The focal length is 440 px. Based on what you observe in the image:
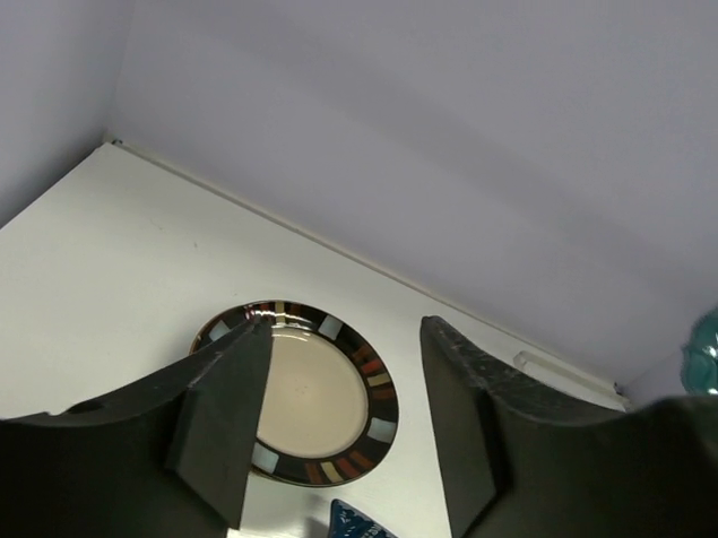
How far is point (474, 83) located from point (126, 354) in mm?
575

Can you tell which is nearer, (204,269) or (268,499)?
(268,499)

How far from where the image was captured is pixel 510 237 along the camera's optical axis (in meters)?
0.803

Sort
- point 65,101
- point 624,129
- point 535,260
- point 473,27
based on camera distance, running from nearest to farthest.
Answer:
point 65,101, point 473,27, point 624,129, point 535,260

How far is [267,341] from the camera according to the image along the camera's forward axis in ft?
0.477

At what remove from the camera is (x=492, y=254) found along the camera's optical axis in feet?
2.712

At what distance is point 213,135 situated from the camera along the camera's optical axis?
0.699 meters

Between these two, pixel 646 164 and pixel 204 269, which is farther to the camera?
pixel 646 164

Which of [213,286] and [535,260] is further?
[535,260]

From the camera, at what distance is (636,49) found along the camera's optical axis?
0.612m

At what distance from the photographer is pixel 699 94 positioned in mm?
645

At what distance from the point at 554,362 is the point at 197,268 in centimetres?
76.1

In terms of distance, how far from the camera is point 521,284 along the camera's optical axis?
2.843ft

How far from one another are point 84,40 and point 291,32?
252mm

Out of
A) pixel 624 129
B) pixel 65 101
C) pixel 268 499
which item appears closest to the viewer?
pixel 268 499

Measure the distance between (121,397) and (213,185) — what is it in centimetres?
70.6

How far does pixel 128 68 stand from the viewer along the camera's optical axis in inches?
25.22

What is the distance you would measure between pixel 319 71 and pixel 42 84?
33.9 cm

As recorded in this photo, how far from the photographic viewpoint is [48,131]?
524 mm

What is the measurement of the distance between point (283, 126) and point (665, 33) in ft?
1.812

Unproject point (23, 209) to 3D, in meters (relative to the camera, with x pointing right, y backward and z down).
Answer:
(-0.416, -0.546, -0.074)

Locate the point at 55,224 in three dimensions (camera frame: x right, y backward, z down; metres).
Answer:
(-0.350, -0.509, -0.052)

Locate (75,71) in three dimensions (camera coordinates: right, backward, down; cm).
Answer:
(-33.3, -51.9, -23.2)
